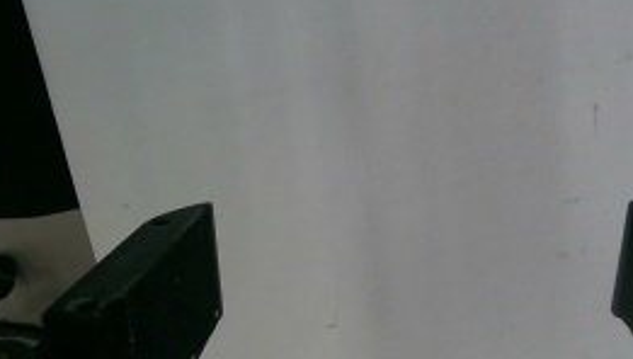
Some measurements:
whats closer to the camera the spot at pixel [73, 224] or the spot at pixel [457, 100]

That's the spot at pixel [457, 100].

Which of these two is further from the camera: the spot at pixel [428, 260], the spot at pixel [185, 268]?

I'd go with the spot at pixel [428, 260].

What depth does the camera see the spot at pixel [226, 352] at? Round it.

Looks like 25cm.

How far is the spot at pixel [226, 352] from the spot at pixel [428, 260]? Round it.

~11cm

Where along the depth axis is the spot at pixel [64, 115], counting from the camera? Round it.

23cm or so.

Can you tell how far the spot at pixel [525, 25] is from the camera? Round it.

Somewhere near 23cm.

